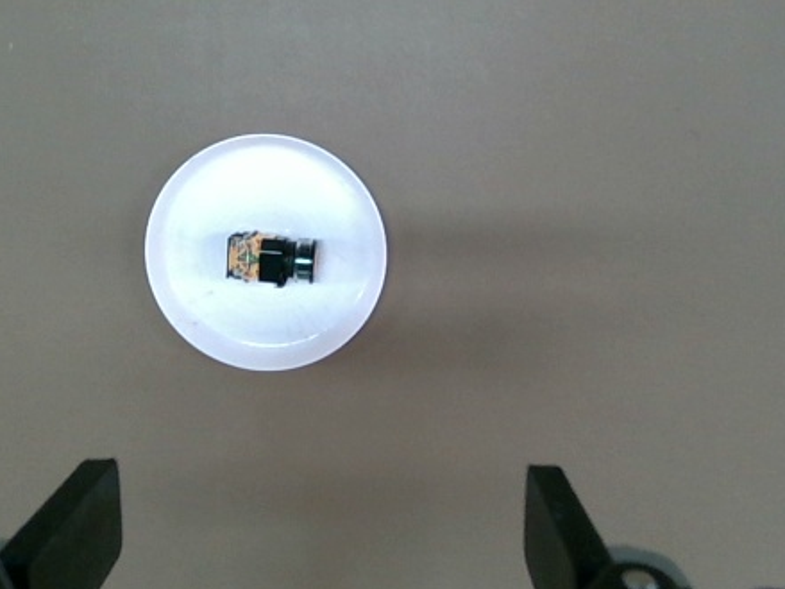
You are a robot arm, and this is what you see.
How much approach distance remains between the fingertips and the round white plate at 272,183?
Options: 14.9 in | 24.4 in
14.9 in
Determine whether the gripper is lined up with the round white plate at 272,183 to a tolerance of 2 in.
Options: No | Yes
No
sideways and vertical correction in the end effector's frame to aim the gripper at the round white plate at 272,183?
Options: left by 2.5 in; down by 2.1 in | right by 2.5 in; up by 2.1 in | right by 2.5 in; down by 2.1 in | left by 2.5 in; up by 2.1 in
left by 2.5 in; up by 2.1 in
